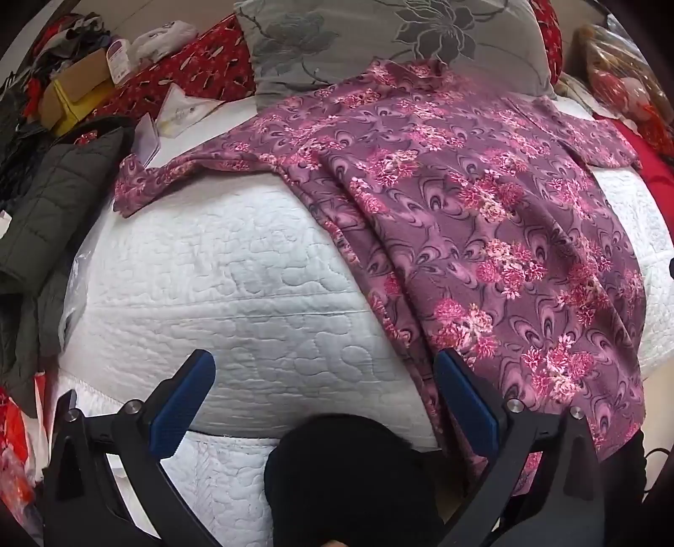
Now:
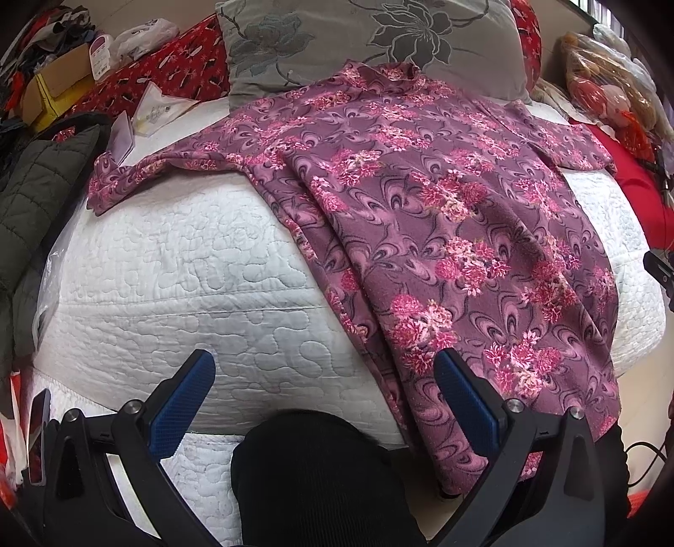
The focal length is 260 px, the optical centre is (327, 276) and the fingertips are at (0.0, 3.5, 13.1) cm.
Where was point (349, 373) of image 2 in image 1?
[390, 377]
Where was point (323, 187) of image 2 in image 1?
[362, 189]
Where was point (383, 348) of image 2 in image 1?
[425, 353]
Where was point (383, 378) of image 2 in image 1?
[424, 383]
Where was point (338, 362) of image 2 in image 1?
[379, 367]
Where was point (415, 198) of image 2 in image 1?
[454, 199]
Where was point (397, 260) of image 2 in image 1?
[439, 263]
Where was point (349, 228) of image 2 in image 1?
[391, 231]
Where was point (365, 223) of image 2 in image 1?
[406, 226]
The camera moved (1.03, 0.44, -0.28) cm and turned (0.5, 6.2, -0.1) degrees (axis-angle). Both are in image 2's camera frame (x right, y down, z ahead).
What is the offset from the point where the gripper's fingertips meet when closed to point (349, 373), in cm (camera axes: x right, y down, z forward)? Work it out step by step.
Same point in image 1: (390, 377)
Lens distortion: too large to triangulate
Depth ≈ 17.8 cm
Right of the camera ≈ 1.6 cm
Down from the camera ≈ 7.0 cm
Offset = (right, down, depth) - fingertips = (1.6, 7.0, 17.8) - (0.0, 3.5, 13.1) = (1.6, 3.5, 4.7) cm
Between the fingers? no
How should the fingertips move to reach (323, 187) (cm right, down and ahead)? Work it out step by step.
Same point in image 1: (362, 189)
Lens distortion: too large to triangulate
Depth ≈ 21.4 cm
Right of the camera ≈ -0.4 cm
Down from the camera ≈ -7.7 cm
Offset = (right, down, depth) - fingertips = (-0.4, -7.7, 21.4) - (0.0, 3.5, 13.1) = (-0.4, -11.2, 8.3) cm
Between the fingers? no
